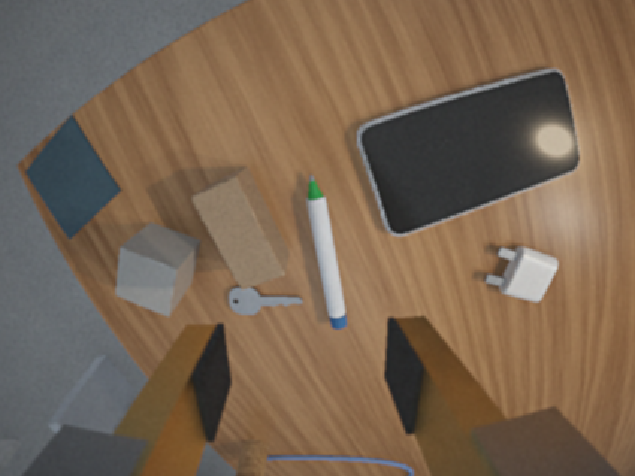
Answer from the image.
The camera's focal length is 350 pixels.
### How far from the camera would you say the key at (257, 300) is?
I'd say 25.1 cm.

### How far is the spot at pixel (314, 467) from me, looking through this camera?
33.5 cm.

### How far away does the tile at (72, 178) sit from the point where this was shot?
About 21.8 cm.

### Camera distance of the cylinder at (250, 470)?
Estimated at 27.9 cm.

